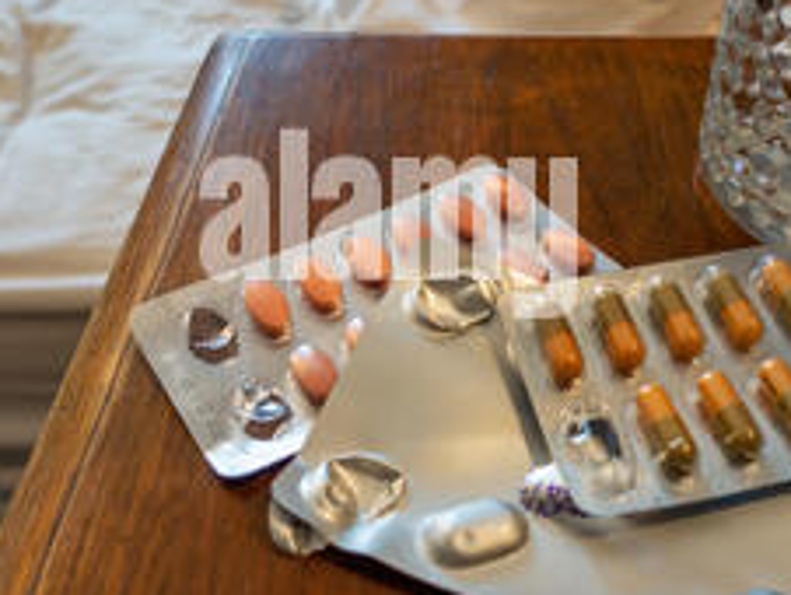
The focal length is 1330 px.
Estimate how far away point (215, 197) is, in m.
0.298
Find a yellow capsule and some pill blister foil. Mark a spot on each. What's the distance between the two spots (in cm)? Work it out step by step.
Yellow capsule: pixel (729, 418), depth ≈ 23.5 cm
Pill blister foil: pixel (582, 558), depth ≈ 22.1 cm
Gap across the image ≈ 3.5 cm
Depth gap = 23.5 − 22.1 = 1.4 cm
Straight-line distance = √(gap across the image² + depth gap²) = √(3.5² + 1.4²) = 3.8 cm
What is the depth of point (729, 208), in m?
0.292
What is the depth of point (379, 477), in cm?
23.2
